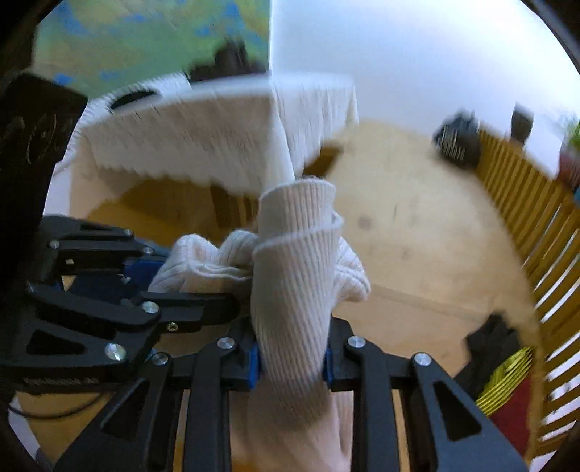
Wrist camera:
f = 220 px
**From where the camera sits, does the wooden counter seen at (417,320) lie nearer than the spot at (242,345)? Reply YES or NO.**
NO

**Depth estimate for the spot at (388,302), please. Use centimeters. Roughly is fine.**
29 cm

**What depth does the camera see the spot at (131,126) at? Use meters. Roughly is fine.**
0.29 m

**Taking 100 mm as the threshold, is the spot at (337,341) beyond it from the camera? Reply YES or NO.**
NO

